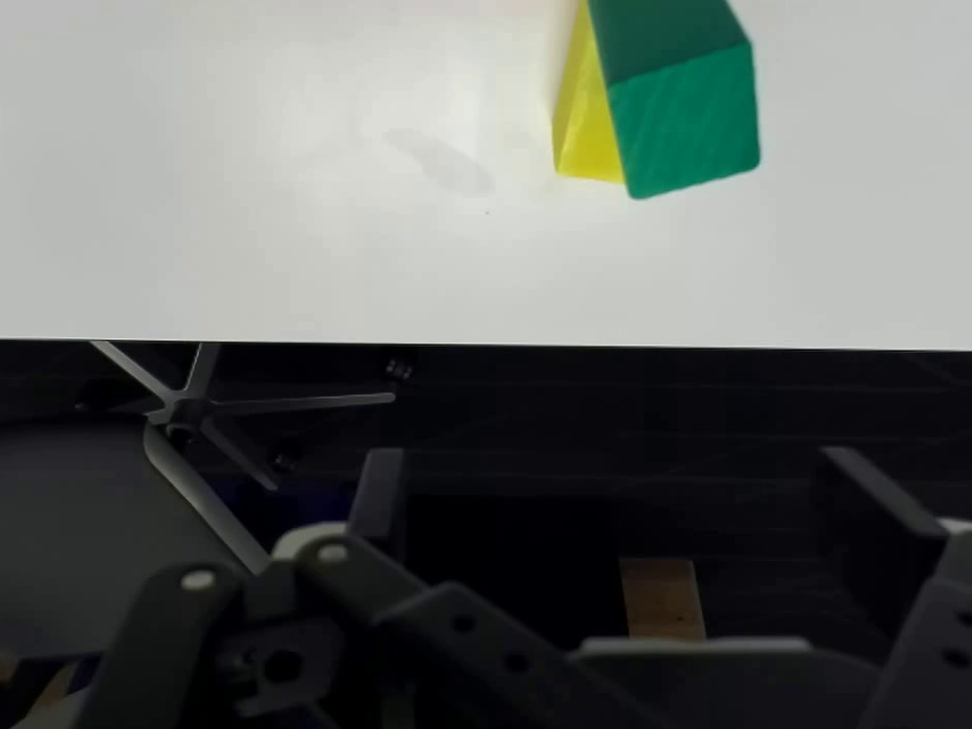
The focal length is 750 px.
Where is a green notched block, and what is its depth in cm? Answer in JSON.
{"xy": [675, 47], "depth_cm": 15.7}
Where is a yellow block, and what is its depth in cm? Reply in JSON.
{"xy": [583, 125], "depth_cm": 22.6}
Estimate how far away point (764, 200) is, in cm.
27.5
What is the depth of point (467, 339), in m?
0.33
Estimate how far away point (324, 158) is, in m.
0.27
